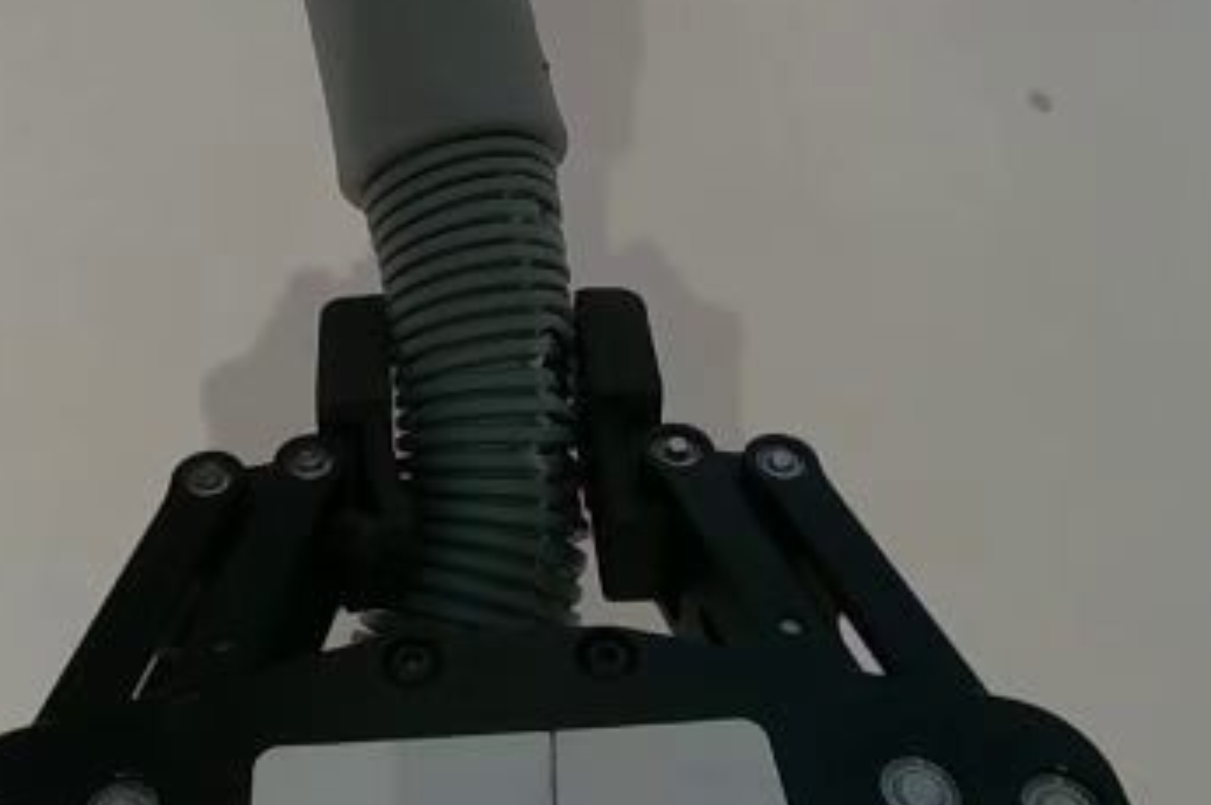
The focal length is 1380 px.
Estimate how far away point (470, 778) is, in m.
0.110
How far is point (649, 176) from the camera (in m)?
0.265
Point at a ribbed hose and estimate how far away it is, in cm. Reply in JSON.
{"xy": [467, 215], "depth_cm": 16.7}
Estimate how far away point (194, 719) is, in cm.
11.6
